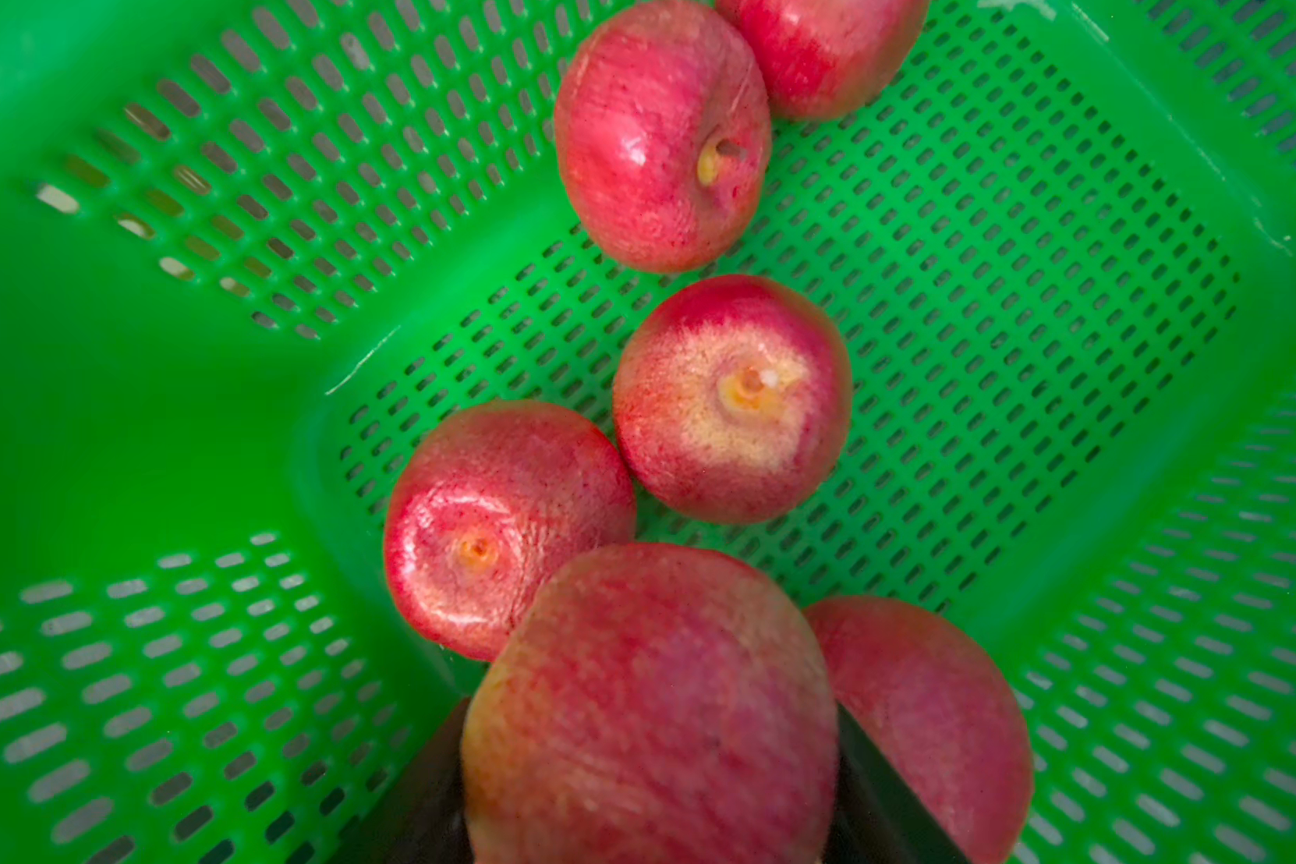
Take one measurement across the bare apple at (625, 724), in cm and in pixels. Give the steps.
Real span ≈ 5.1 cm
Edges: (465, 724), (837, 724)
Span in the image = 837 − 465 = 372 px
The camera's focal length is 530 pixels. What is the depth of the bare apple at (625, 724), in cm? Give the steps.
Distance from the camera = focal length × real span ÷ span in the image = 530 × 5.1 ÷ 372 = 7.3 cm
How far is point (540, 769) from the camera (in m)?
0.063
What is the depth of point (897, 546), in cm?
16.8
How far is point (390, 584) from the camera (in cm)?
12.0
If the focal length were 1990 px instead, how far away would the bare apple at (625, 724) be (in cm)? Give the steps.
Distance from the camera = focal length × real span ÷ span in the image = 1990 × 5.1 ÷ 372 = 27.3 cm
